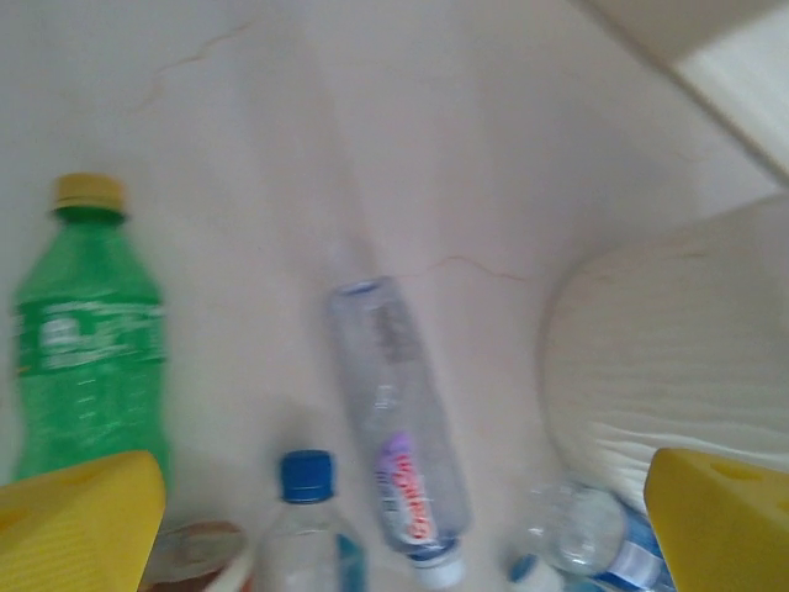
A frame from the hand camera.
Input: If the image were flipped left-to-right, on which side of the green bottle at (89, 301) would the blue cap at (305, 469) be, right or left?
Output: left
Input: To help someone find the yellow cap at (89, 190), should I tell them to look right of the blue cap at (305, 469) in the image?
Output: no
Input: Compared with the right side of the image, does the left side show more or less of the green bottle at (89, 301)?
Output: more
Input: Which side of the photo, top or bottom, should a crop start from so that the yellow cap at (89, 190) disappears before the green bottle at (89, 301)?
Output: top
